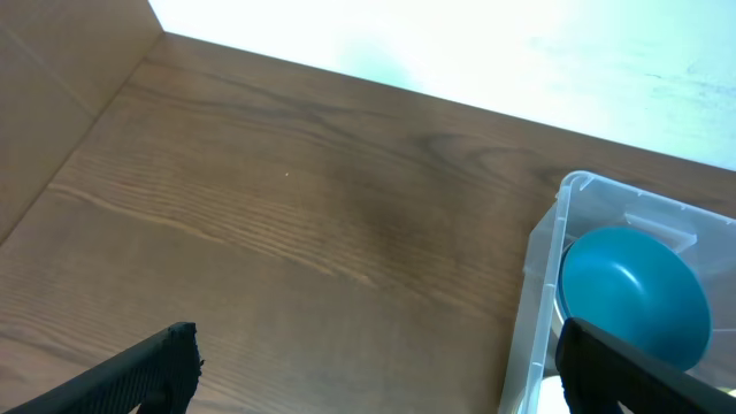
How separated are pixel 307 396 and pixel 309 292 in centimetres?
12.5

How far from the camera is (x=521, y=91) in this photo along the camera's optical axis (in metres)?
0.600

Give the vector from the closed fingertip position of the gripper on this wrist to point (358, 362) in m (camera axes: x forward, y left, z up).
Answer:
(0.373, 0.014, -0.161)

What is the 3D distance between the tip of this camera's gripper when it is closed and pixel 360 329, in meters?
0.409

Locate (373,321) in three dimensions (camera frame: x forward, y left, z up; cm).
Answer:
(49.0, -0.4, -15.0)

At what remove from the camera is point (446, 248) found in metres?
0.539

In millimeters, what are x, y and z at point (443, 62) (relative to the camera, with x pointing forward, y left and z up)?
(593, -117, 231)

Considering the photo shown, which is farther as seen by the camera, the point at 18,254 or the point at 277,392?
the point at 18,254

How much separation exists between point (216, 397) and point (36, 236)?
0.347m

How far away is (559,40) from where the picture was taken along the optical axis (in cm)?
50.8

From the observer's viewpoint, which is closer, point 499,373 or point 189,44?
point 499,373

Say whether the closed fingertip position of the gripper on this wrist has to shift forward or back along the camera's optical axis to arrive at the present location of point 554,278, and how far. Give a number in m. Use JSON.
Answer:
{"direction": "forward", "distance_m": 0.291}

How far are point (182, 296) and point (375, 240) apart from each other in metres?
0.269

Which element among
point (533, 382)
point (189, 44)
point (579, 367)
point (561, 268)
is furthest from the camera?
point (189, 44)

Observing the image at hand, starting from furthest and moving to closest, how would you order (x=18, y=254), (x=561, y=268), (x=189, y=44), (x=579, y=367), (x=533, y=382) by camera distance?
(x=189, y=44) → (x=18, y=254) → (x=561, y=268) → (x=533, y=382) → (x=579, y=367)

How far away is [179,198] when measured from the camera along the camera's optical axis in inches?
21.66

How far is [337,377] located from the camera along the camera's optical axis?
0.459 meters

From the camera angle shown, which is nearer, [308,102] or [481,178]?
[481,178]

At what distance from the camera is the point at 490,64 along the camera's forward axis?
57.2cm

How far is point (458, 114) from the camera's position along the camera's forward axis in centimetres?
64.5

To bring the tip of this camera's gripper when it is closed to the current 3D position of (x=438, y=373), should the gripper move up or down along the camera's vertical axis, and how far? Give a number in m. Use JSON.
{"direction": "down", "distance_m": 0.175}

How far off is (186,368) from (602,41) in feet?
1.957

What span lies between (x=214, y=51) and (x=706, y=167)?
2.902 feet

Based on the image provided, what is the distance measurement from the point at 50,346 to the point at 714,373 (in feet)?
2.716

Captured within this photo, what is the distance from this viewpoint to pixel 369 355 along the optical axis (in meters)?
0.472

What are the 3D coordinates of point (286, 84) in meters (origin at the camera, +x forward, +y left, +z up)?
(0.653, 0.146, 0.215)

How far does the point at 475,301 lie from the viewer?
0.509 meters
